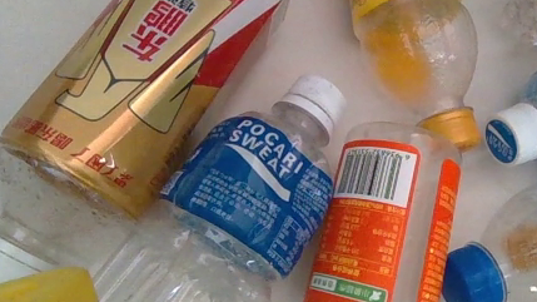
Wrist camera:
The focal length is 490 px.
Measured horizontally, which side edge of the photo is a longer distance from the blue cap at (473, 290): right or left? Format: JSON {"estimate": "left"}
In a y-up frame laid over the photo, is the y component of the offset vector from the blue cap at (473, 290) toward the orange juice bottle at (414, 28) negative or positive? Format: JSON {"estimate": "positive"}
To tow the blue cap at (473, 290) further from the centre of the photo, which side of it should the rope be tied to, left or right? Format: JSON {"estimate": "right"}
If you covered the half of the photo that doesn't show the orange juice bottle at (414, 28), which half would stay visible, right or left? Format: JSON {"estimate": "right"}
